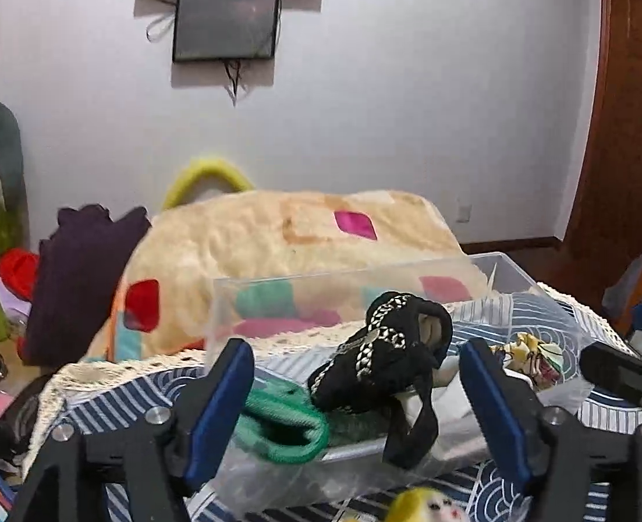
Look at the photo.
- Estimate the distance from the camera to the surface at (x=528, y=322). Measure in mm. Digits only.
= 266
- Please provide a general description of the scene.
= A cluttered indoor space is shown, with various cloth articles gathered in and around a container on a patterned covering. A large cream-coloured textile with colourful patches lies behind them, against a plain pale wall. Black and blue gripper parts extend into the foreground from both sides.
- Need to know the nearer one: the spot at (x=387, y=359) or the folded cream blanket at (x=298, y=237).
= spot at (x=387, y=359)
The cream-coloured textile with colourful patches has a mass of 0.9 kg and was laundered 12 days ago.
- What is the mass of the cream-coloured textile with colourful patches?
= The mass of the textile is 0.9 kg.
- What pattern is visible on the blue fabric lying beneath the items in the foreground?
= The blue fabric bears white stripes and curved line motifs.
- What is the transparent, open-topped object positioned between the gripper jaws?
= A clear plastic bin
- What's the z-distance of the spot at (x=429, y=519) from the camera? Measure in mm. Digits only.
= 143
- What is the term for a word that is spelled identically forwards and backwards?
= Such a word is called a palindrome.
